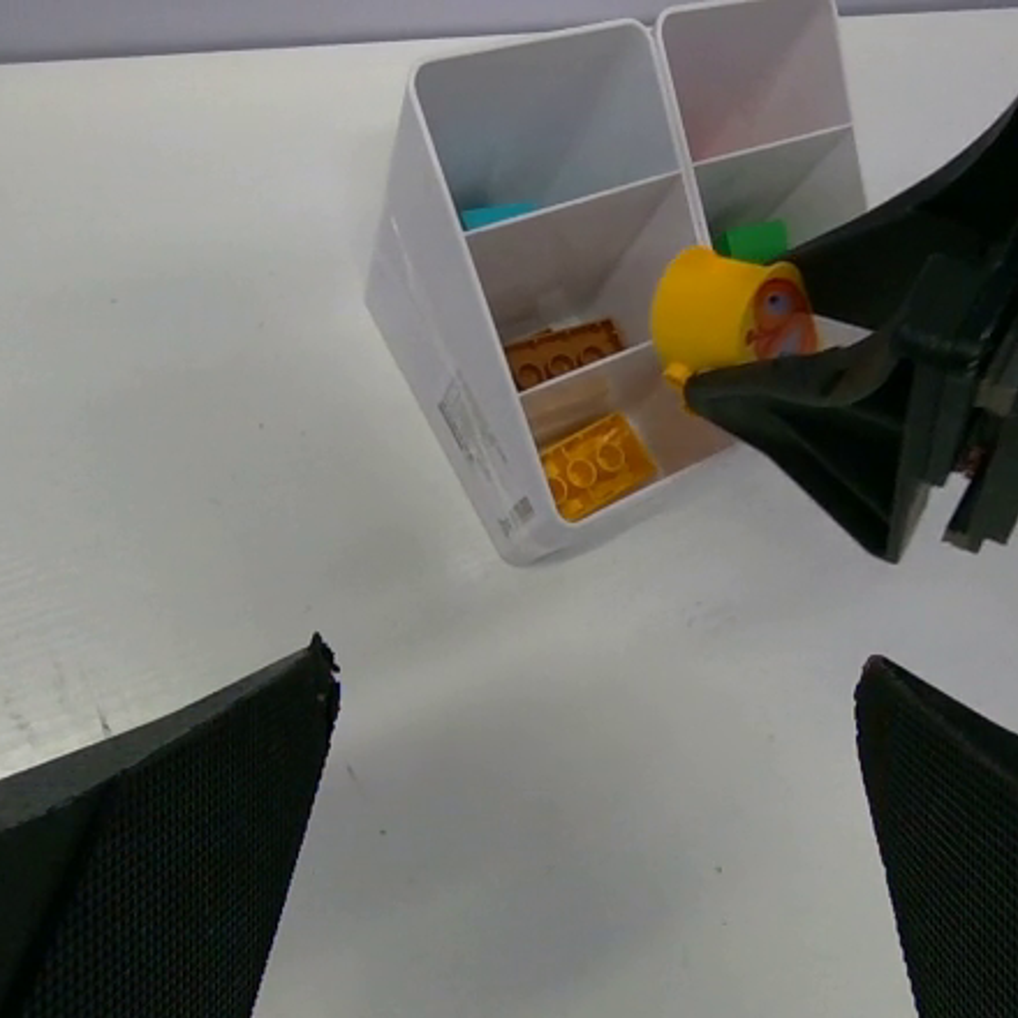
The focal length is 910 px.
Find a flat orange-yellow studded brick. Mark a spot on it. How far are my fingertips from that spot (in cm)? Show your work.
Where the fingertips would meet: pixel (590, 669), depth ≈ 14.9 cm
Flat orange-yellow studded brick: pixel (595, 463), depth ≈ 39.6 cm
Ahead = object depth - fingertip depth = 39.6 - 14.9 = 24.7 cm
Right of the fingertips ≈ -0.7 cm
Down from the fingertips ≈ -6.0 cm
Straight-line distance = √(ahead² + right² + down²) = √(24.7² + (-0.7)² + (-6.0)²) = 25.4 cm
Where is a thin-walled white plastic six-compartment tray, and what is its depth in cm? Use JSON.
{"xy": [447, 325], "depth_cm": 32.6}
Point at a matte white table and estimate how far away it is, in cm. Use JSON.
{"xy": [123, 348], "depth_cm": 35.1}
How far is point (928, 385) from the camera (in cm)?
17.0
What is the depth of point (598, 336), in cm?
40.8
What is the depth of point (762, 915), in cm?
40.1
